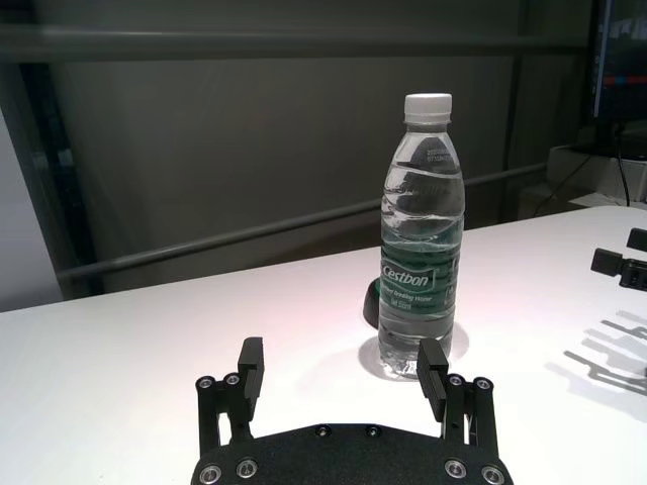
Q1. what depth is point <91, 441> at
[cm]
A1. 30.3 cm.

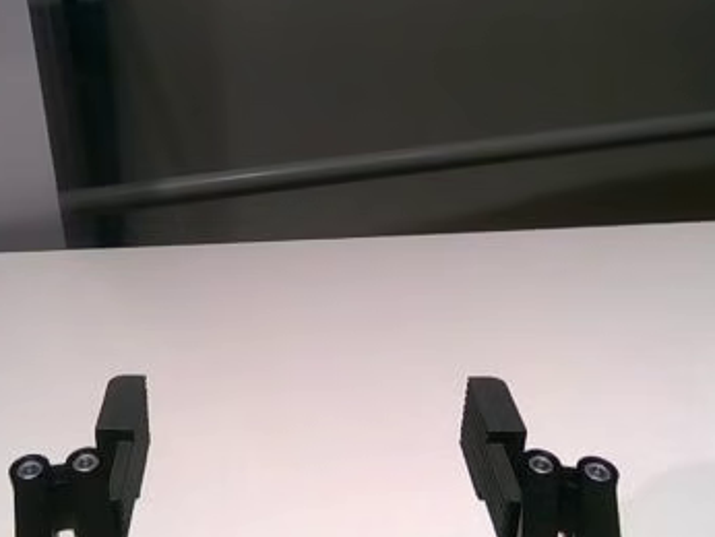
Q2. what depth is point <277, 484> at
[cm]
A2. 31.8 cm.

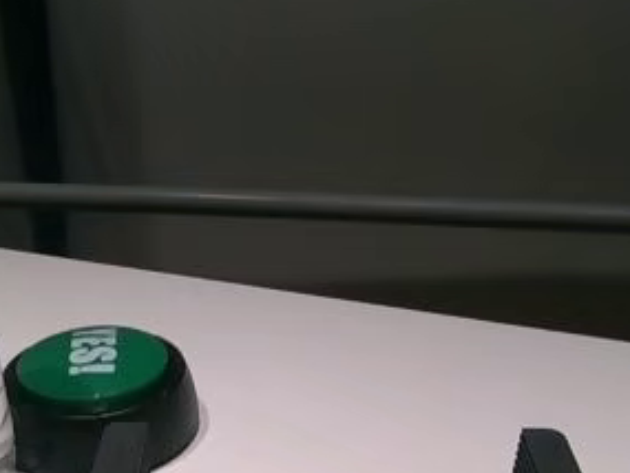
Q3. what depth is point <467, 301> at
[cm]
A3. 92.9 cm.

